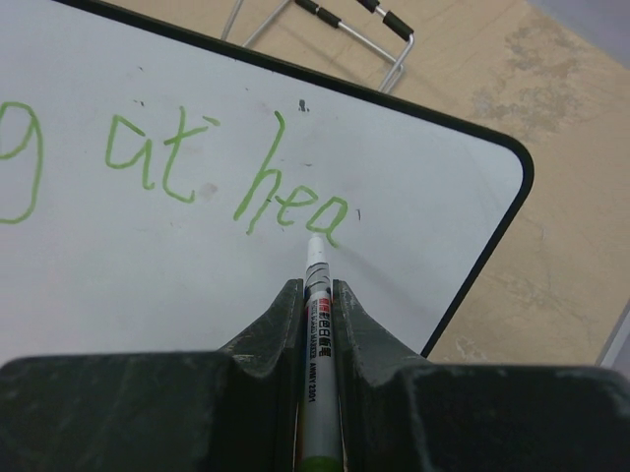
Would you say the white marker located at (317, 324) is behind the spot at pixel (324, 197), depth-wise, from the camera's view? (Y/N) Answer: N.
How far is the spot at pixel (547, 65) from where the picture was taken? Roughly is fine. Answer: 43cm.
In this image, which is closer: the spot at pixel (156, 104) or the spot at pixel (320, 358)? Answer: The spot at pixel (320, 358).
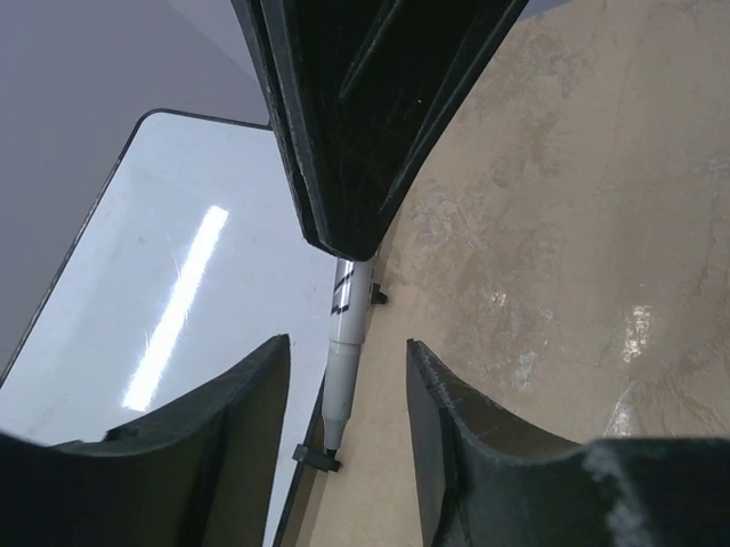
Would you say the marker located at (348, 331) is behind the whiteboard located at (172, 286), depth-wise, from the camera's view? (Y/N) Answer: N.
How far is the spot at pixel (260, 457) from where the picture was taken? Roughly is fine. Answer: 10cm.
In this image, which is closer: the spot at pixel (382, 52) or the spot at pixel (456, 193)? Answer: The spot at pixel (382, 52).
